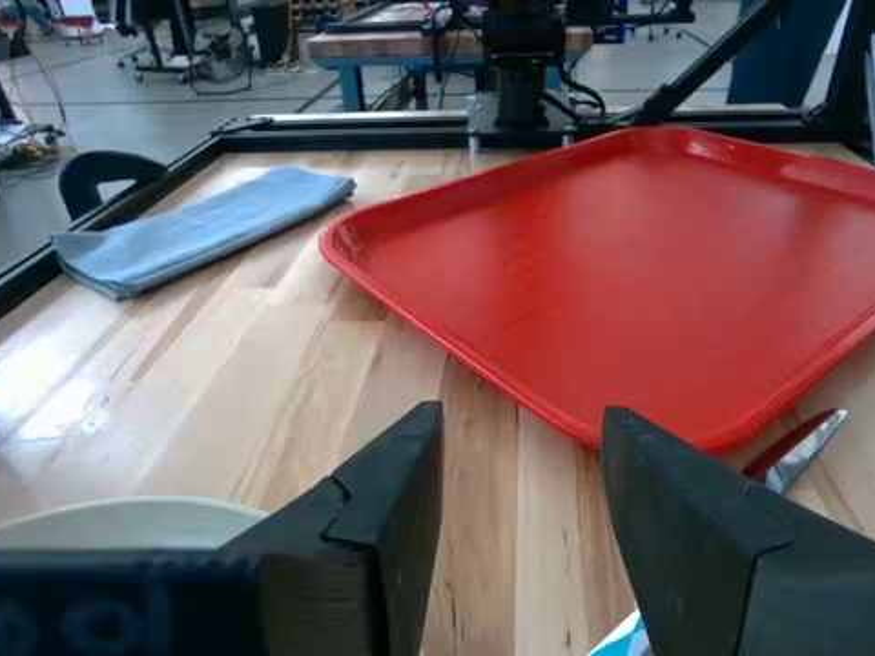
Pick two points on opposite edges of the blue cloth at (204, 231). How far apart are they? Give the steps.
Actual size ~ 25.5 cm
Endpoints: (67, 273), (355, 186)
Size in pixels = sqrt((355 - 67)**2 + (273 - 186)**2) = 301 px
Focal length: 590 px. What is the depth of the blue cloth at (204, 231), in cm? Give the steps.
Distance from the camera = focal length * actual size / size in pixels = 590 * 25.5 / 301 = 50.0 cm
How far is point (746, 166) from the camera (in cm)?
61.3
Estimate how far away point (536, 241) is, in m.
0.50
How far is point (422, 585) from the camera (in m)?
0.09
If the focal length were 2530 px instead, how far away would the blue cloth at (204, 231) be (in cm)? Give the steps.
Distance from the camera = focal length * actual size / size in pixels = 2530 * 25.5 / 301 = 214.3 cm
